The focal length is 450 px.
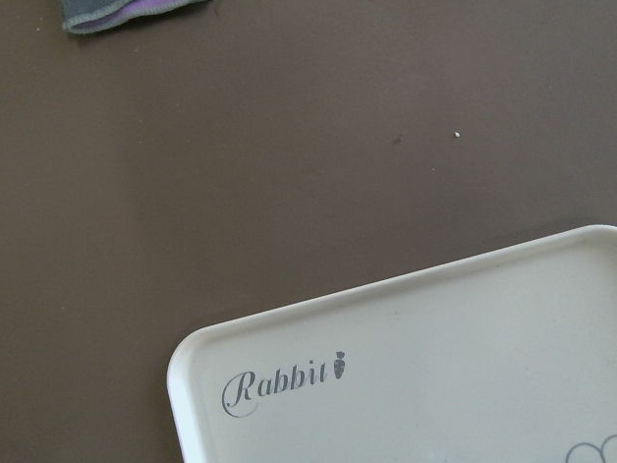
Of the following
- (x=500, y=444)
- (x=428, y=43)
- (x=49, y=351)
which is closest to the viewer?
(x=500, y=444)

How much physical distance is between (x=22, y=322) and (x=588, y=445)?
1.261ft

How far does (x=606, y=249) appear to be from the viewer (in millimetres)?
267

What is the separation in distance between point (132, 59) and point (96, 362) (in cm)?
22.0

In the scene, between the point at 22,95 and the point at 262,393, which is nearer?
the point at 262,393

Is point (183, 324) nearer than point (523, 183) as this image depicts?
No

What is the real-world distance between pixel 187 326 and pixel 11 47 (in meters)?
0.258

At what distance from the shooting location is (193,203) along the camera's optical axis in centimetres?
31.8

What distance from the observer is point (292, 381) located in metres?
0.295

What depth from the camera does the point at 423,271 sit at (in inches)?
11.08

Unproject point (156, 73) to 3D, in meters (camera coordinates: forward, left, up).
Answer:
(0.329, 0.110, 0.115)

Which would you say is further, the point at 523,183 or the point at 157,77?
the point at 157,77

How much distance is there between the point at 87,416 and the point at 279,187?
0.210 meters

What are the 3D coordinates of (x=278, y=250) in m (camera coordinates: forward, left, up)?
(0.305, 0.020, -0.013)

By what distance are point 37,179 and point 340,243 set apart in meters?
0.231

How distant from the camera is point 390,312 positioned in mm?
288

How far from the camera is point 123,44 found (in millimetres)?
335

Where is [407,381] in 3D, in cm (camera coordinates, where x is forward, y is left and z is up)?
(28.4, -6.2, -9.4)

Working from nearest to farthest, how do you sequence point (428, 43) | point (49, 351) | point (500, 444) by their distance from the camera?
1. point (500, 444)
2. point (428, 43)
3. point (49, 351)

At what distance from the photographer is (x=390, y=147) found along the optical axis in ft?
0.976

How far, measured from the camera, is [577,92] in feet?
0.919

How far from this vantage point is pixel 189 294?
314 mm

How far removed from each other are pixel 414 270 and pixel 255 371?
0.122 m
